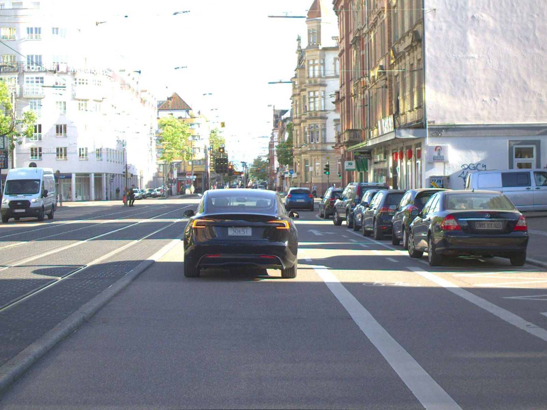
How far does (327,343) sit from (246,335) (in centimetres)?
91

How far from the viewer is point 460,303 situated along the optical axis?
1523cm

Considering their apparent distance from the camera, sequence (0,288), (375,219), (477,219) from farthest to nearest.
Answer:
(375,219) → (477,219) → (0,288)

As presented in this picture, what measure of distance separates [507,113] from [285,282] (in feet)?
121

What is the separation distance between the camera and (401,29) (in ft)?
213

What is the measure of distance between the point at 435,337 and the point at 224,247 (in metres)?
6.46

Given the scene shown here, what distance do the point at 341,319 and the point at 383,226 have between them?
21.2 m

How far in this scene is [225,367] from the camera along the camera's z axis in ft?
31.1

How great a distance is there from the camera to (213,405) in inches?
311

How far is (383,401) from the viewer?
809 centimetres

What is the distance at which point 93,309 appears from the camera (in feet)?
43.5

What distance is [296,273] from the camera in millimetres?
18526

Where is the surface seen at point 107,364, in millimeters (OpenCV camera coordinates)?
(-1359, 1304, 9603)

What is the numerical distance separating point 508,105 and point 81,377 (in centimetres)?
4578

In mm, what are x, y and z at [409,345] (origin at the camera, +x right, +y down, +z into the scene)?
(1276, 1308, 11020)

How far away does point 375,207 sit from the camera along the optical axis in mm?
36103

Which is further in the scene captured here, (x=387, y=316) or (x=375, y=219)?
(x=375, y=219)

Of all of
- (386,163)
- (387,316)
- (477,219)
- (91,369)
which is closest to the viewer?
(91,369)

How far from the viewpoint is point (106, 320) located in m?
12.8

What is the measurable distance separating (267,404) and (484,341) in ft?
12.6

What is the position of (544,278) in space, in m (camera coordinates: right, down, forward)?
(4.50, 1.21, 19.48)

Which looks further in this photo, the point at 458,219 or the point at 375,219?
the point at 375,219

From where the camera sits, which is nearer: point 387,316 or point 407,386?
point 407,386
